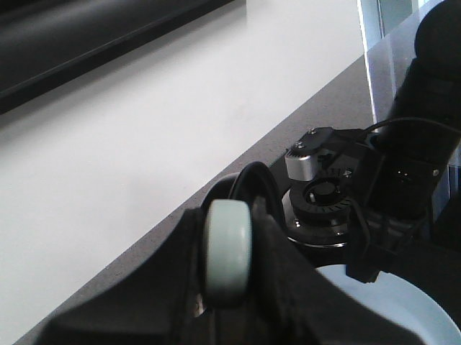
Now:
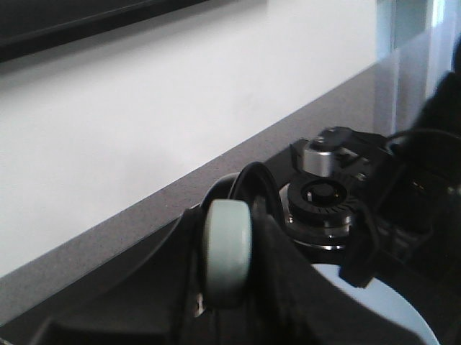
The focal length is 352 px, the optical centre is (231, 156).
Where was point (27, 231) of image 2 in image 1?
[41, 279]
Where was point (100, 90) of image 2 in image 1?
[90, 130]
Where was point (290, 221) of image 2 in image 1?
[297, 226]
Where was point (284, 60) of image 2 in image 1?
[268, 68]
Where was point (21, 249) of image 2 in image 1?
[39, 298]
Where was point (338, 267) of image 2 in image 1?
[344, 266]
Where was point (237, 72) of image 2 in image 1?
[223, 88]
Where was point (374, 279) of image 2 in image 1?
[381, 273]
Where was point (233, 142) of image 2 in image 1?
[232, 157]
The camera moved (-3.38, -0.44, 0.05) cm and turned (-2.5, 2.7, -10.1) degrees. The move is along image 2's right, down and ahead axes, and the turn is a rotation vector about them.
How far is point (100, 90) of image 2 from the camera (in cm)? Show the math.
In image 1: (90, 130)
Lens distortion: small
With the camera's turn undone = (90, 130) rotated by (2.5, -2.7, 10.1) degrees = (78, 87)
Shift in x = 78 - 100 = -22 px
Pixels from centre = 78 - 231 = -153 px
Depth = (focal length · move right - pixels from centre · move ahead) / shift = (352 · (-3.38) - (-153) · 0.05) / (-22) = (-1189.76 - (-7.65)) / (-22) = -1182.11 / (-22) = 53.7 cm
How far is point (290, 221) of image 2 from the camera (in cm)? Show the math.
In image 1: (297, 226)
Lens distortion: small
With the camera's turn undone = (297, 226) rotated by (2.5, -2.7, 10.1) degrees = (268, 219)
Shift in x = 268 - 290 = -22 px
Pixels from centre = 268 - 231 = 37 px
Depth = (focal length · move right - pixels from centre · move ahead) / shift = (352 · (-3.38) - 37 · 0.05) / (-22) = (-1189.76 - 1.85) / (-22) = -1191.61 / (-22) = 54.2 cm
